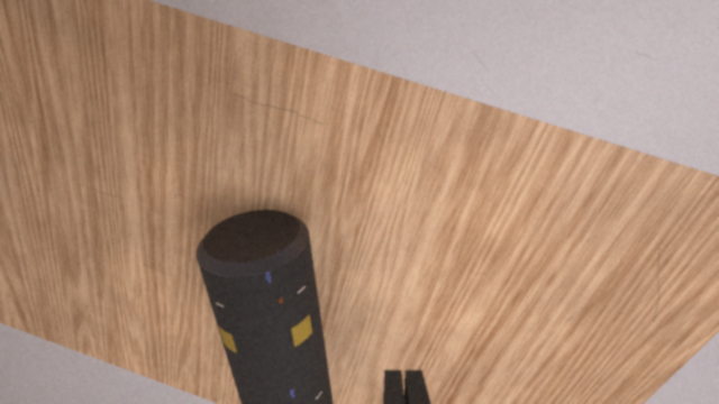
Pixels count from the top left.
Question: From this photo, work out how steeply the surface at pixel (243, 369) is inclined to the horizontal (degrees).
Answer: 14°.

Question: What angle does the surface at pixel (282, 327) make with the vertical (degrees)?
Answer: 49°.

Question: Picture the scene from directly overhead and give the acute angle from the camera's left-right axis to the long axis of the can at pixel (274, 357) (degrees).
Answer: 86°.

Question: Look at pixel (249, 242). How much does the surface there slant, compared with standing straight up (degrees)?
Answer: 0°.

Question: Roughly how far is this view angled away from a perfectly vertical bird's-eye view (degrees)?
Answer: 32°.

